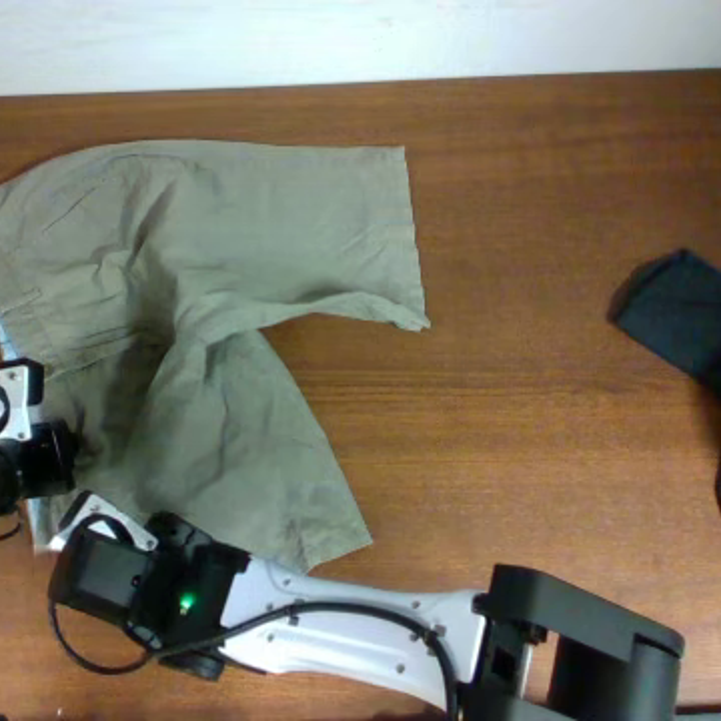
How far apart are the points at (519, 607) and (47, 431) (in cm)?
49.7
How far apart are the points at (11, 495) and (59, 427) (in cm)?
7.5
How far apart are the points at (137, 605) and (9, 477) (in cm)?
22.0
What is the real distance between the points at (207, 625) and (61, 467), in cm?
29.7
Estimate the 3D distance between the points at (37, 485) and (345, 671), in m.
0.408
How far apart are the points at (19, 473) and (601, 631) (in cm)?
51.6
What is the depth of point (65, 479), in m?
0.830
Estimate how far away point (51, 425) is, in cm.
82.9
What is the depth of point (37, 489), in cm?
84.3
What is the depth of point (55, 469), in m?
0.833
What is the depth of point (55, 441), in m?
0.827
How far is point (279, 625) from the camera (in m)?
0.542
